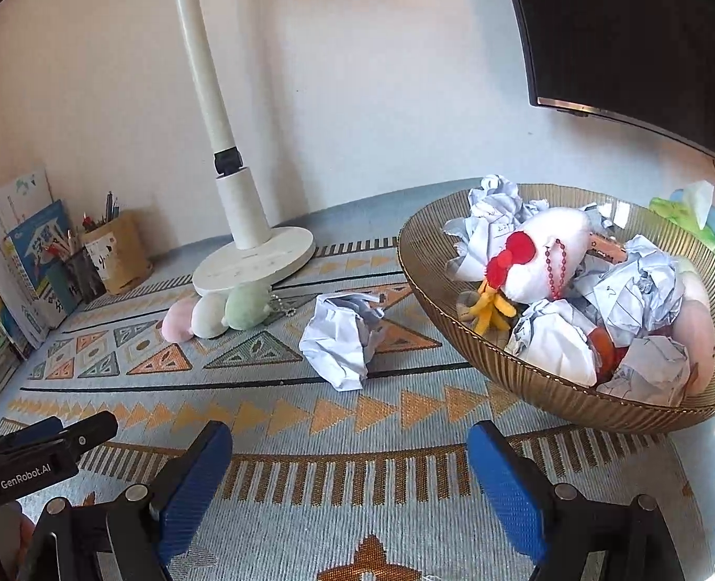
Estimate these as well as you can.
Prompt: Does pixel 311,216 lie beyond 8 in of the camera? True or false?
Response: true

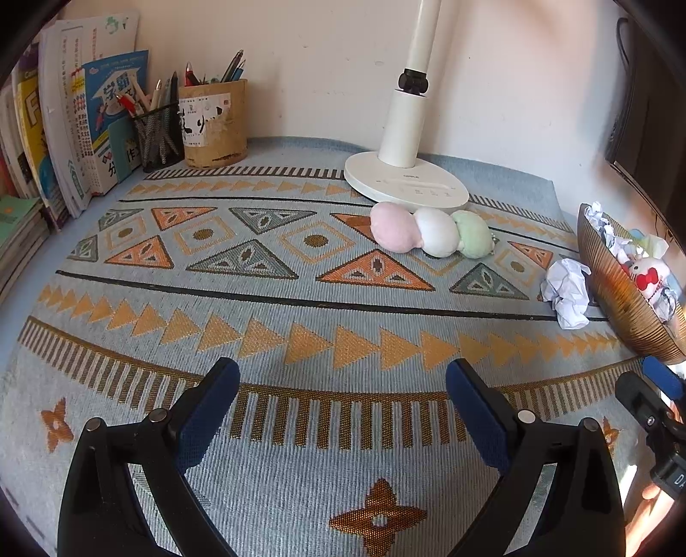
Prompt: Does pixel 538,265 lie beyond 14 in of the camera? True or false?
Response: false

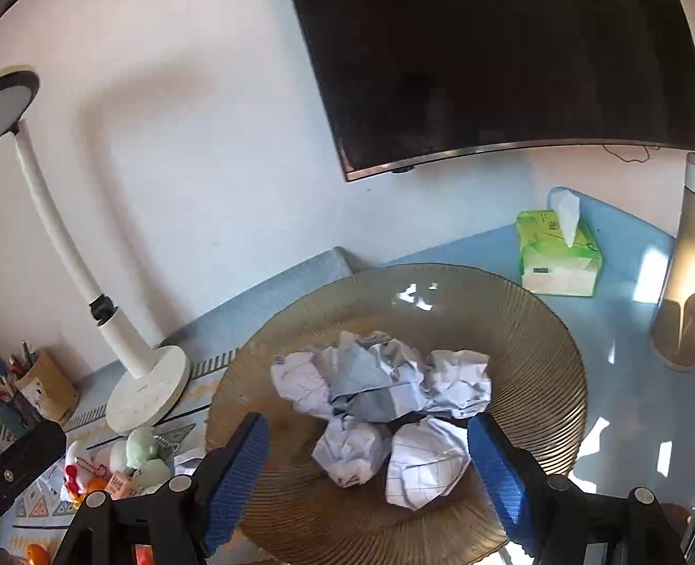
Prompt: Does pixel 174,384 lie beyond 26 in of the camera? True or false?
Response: false

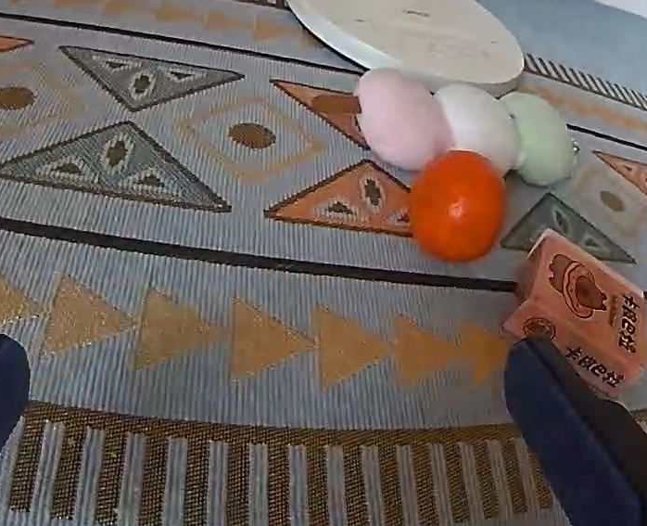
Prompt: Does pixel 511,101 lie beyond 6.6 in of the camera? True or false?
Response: true

